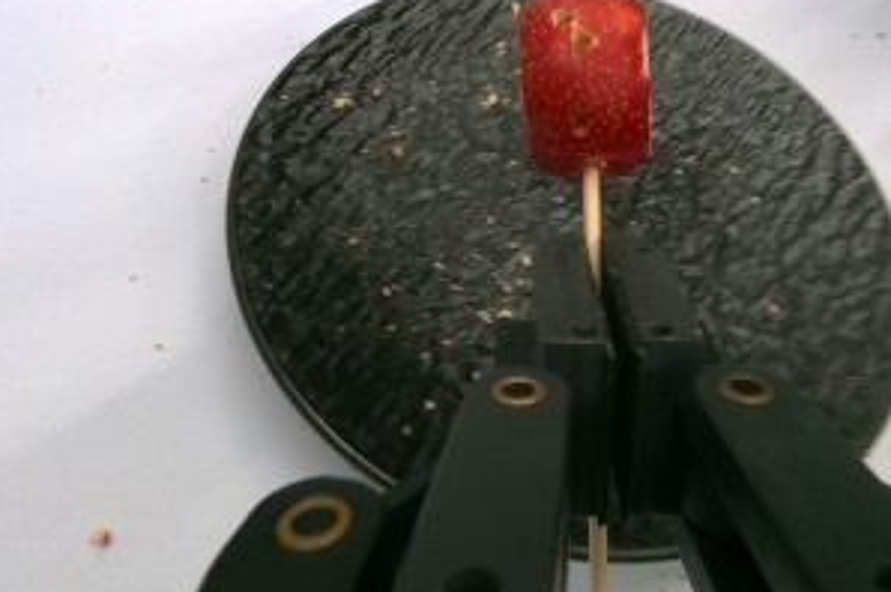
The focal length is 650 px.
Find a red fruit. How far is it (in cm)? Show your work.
Location: (581, 22)
Endpoints: (525, 84), (647, 77)
Apparent size = sqrt((647 - 525)**2 + (84 - 77)**2) = 122 px
Real size ~ 1.8 cm
Depth = focal length * real size / apparent size = 650 * 1.8 / 122 = 9.6 cm
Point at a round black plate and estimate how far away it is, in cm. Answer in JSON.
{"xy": [393, 207], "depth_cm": 19.6}
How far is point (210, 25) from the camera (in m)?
0.240
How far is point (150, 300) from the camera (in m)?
0.180
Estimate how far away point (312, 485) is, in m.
0.061
